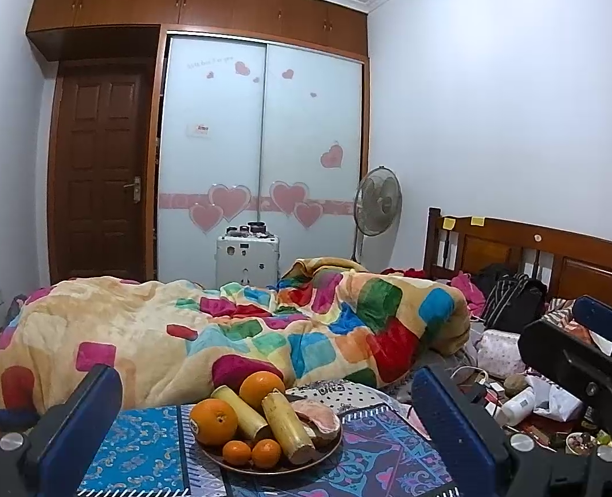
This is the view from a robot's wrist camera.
**Pixel (273, 105) — depth? No need to be exact.**
Roughly 2.3 m.

**What's the distance to pixel (354, 347) from the camera position? No need to be exact.**
Roughly 0.8 m.

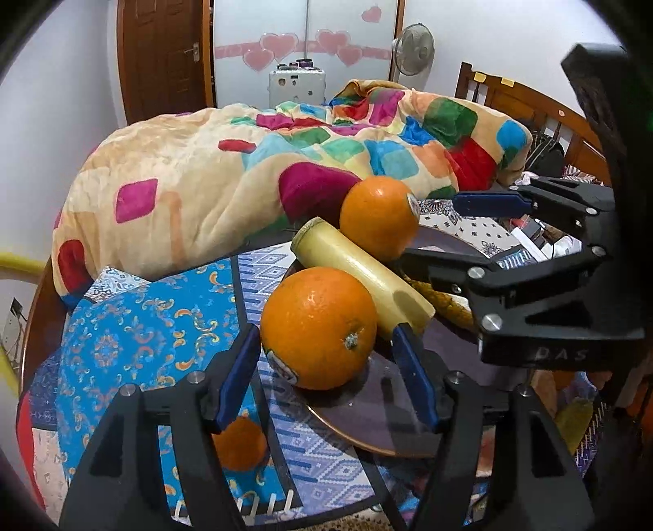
**Pixel (254, 462) — depth? No need to be exact.**
Roughly 0.1 m.

**What's the distance to pixel (419, 190) from the camera position? No need to be exact.**
Roughly 0.5 m.

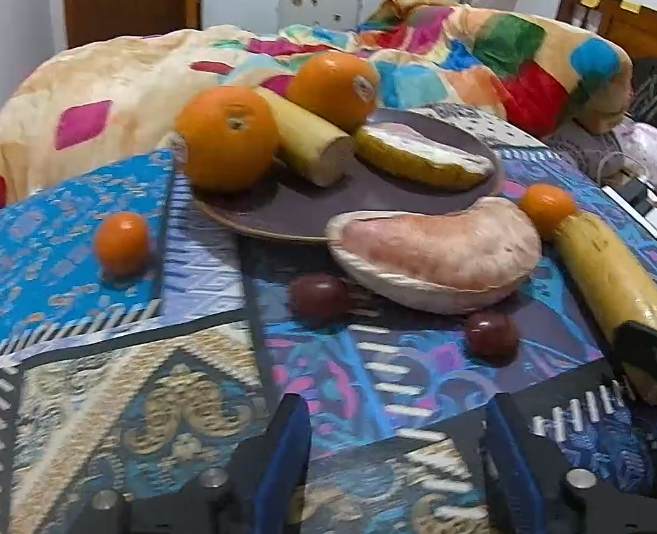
**Pixel (630, 169) — depth? No need to be exact.**
Roughly 0.7 m.

**What's the distance to pixel (142, 30) from the camera position? No need to be exact.**
Roughly 2.0 m.

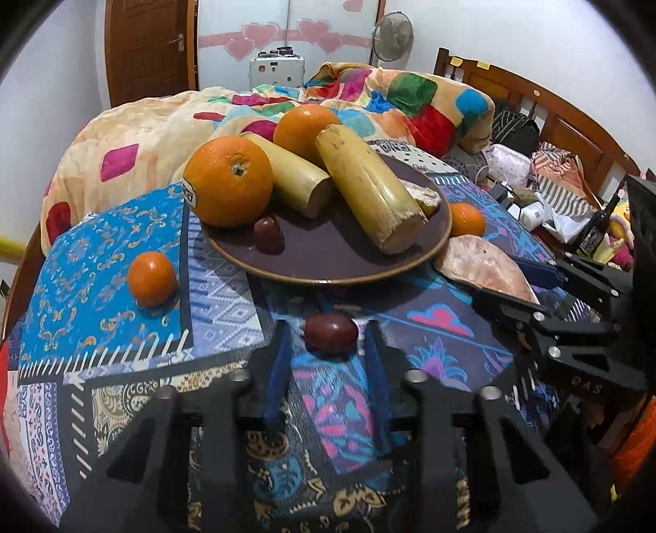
**Pixel (297, 427) — depth? No need to be exact.**
Roughly 0.1 m.

